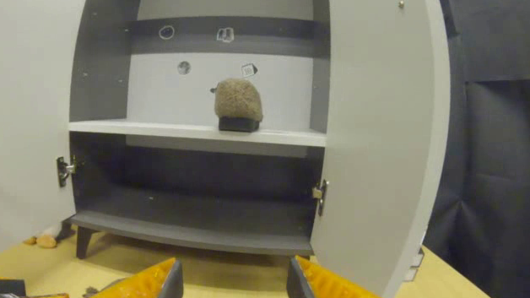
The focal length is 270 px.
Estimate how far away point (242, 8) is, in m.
0.613
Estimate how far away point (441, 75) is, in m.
0.128
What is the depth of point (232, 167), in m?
0.652
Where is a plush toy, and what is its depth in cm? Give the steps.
Location: (238, 105)
Edge pixels: (214, 105), (261, 105)
Size in pixels = 261 - 214 = 47 px
True size ≈ 6.7 cm
Distance from the camera = focal length * true size / size in pixels = 270 * 6.7 / 47 = 38.5 cm
